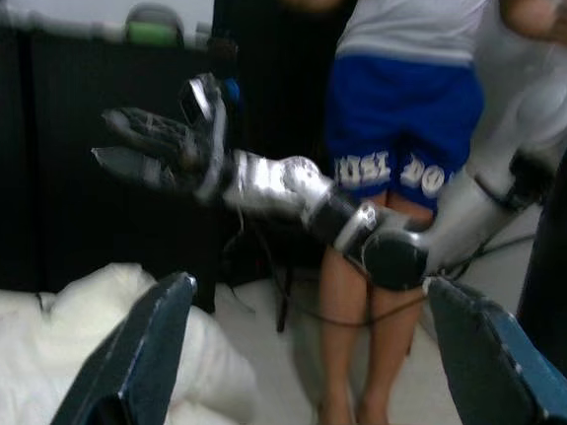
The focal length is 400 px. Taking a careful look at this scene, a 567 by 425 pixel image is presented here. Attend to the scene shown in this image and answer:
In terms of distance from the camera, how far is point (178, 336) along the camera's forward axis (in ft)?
0.322

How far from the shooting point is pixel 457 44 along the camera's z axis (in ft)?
2.857

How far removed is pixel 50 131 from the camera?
0.868 m

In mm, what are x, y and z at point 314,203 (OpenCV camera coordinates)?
(31, -9, 410)

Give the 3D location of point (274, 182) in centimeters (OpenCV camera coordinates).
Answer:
(-0.9, -3.0, 41.0)

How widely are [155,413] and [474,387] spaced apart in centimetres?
6.6

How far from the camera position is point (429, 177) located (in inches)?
36.60

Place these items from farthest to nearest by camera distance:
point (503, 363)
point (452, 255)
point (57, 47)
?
point (57, 47) → point (452, 255) → point (503, 363)

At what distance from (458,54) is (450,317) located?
36.29 inches

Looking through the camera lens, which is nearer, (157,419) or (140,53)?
(157,419)

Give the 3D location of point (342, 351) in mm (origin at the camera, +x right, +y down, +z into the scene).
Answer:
(148, 350, 1010)

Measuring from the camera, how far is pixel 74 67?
84.6cm

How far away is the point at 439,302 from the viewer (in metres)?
0.106

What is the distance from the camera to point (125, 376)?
0.221 feet

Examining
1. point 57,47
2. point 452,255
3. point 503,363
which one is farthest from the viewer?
point 57,47

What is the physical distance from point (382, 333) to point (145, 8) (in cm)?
101.1

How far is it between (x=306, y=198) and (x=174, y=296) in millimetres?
321

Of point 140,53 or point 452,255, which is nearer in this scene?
point 452,255

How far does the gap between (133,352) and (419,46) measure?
93.9 cm

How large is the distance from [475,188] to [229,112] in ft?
0.818

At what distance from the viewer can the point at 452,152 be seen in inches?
35.55

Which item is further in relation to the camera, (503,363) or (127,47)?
(127,47)

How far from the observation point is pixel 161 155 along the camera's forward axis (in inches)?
14.96
